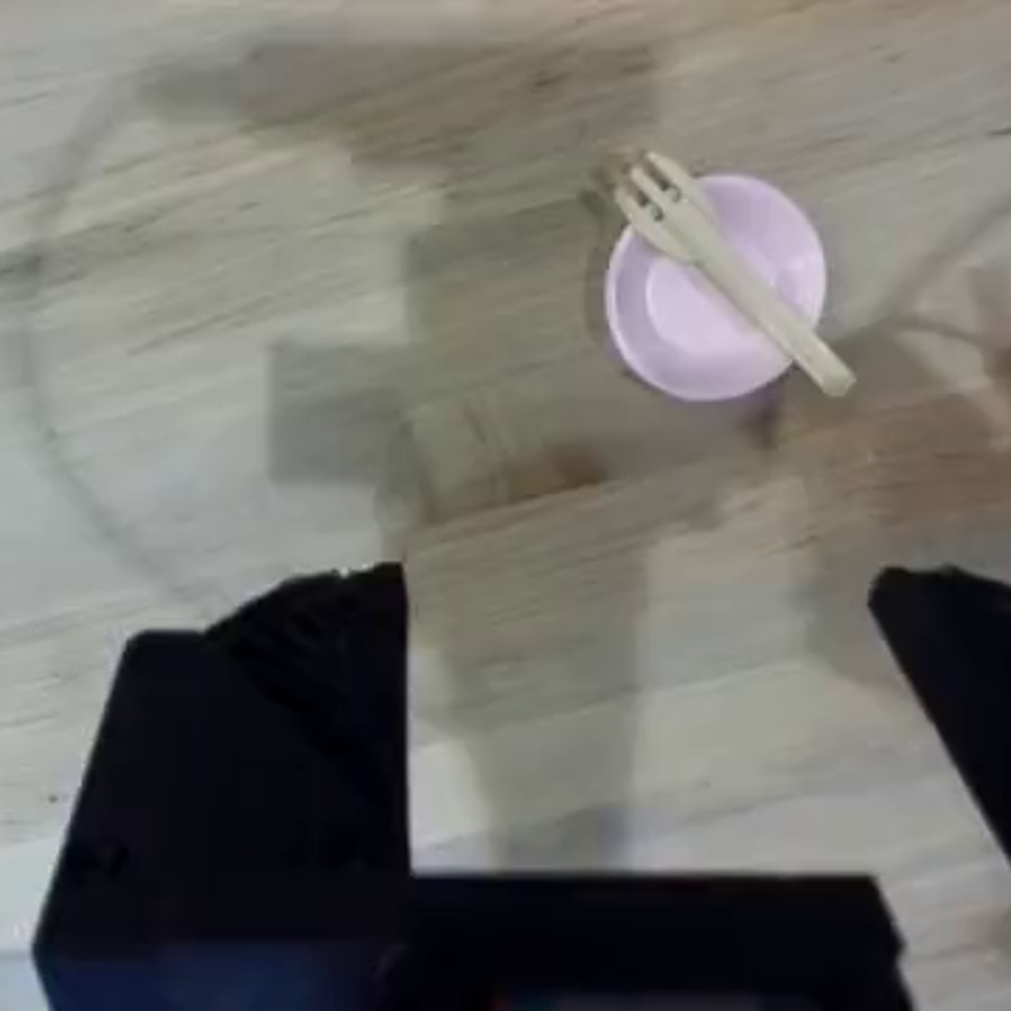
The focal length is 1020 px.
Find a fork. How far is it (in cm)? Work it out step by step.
Pixel: (658, 195)
Opposite edges: (620, 160), (849, 388)
Apparent span = √((849 - 620)² + (388 - 160)²) = 323 px
Real span ≈ 11.6 cm
Distance = focal length × real span / apparent span = 1020 × 11.6 / 323 = 36.6 cm
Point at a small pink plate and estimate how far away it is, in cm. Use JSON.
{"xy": [695, 349], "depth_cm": 37.8}
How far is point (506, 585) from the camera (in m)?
0.405
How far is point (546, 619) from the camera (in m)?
0.410
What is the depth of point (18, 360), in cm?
37.8
